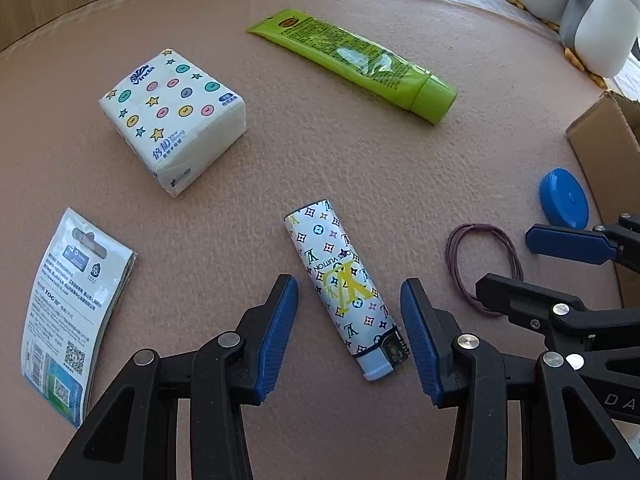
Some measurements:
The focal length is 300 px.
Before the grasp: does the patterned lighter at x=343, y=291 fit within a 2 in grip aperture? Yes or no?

Yes

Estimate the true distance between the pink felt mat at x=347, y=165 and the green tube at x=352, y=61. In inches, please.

2.8 in

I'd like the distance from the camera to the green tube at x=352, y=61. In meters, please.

0.171 m

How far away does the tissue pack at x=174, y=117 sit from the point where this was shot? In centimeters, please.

11.3 cm

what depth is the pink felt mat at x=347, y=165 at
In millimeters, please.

154 mm

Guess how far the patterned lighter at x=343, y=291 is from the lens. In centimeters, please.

11.7 cm

